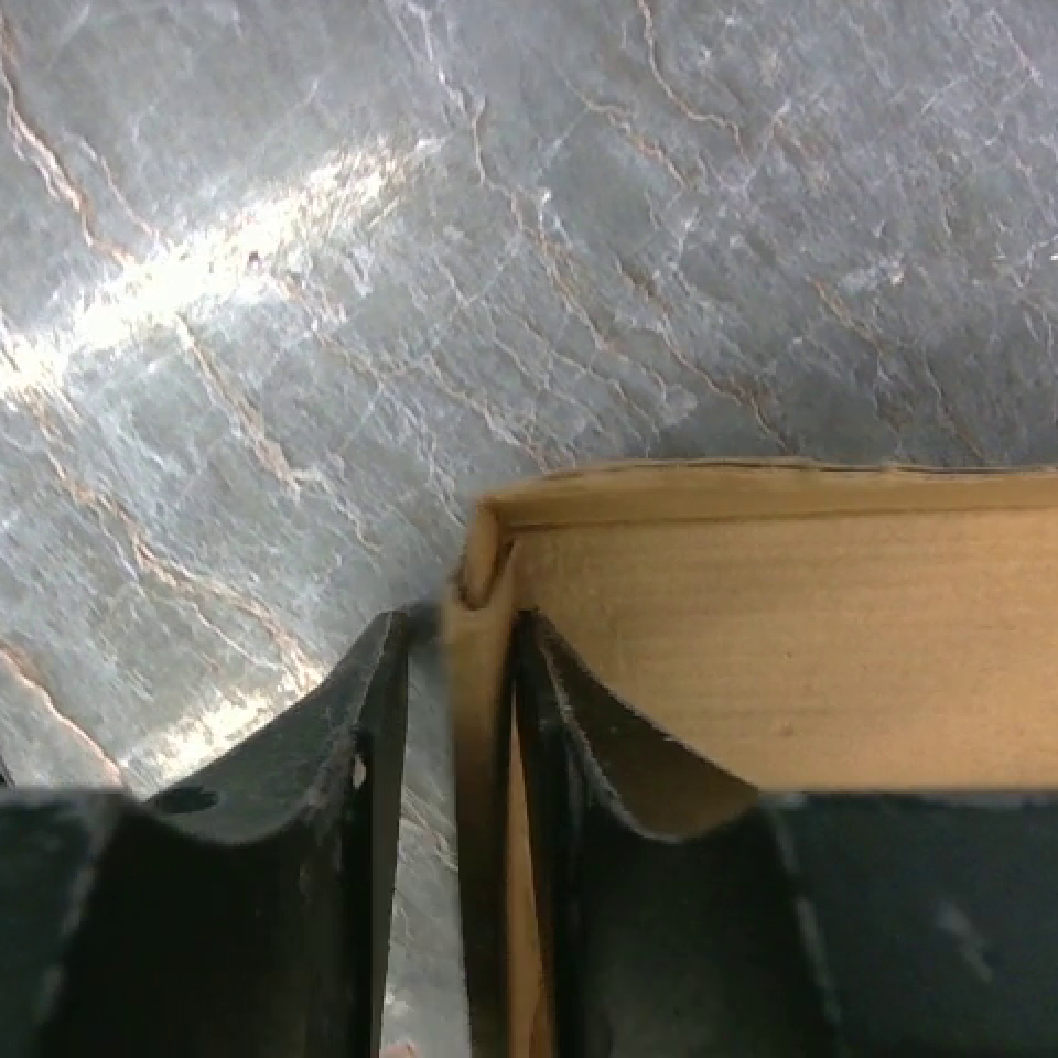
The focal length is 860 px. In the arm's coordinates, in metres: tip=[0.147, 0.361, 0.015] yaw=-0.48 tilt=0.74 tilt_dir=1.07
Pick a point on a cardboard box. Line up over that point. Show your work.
Cardboard box: at (825, 627)
Spot straight below the gripper: (459, 635)
Offset right in the picture ≈ 0.066 m
Offset up in the picture ≈ -0.001 m
Picture right, in the arm's axes = (cos(yaw), sin(yaw)) = (cos(-0.48), sin(-0.48)) = (0.887, -0.462)
Picture up, in the arm's axes = (-sin(yaw), cos(yaw)) = (0.462, 0.887)
Move = offset right × picture right + offset up × picture up = 0.066 × (0.887, -0.462) + (-0.001) × (0.462, 0.887) = (0.058, -0.031) m
New position = tip + move = (0.147, 0.361) + (0.058, -0.031) = (0.205, 0.330) m
Distance to move = √(0.058² + (-0.031)²) = 0.066 m
Lined up to begin with (within 0.02 m)? 0.066 ≥ 0.02, so no
